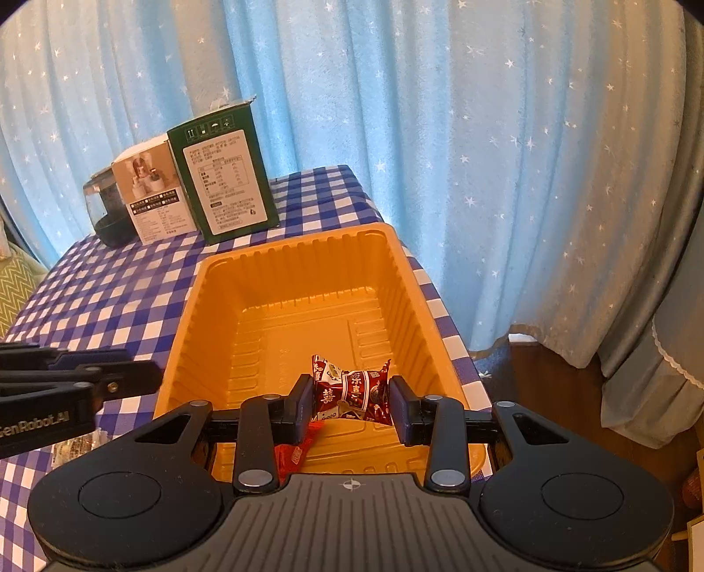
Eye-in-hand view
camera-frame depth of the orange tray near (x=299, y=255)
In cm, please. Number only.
35.0

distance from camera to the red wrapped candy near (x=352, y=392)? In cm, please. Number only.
14.0

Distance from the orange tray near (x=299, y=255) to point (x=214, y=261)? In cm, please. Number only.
9.7

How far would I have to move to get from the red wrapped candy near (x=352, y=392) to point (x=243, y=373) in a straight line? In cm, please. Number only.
19.7

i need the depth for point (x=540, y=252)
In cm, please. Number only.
88.1

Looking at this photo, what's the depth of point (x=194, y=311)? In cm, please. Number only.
28.5

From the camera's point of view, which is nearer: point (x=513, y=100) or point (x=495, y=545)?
point (x=495, y=545)

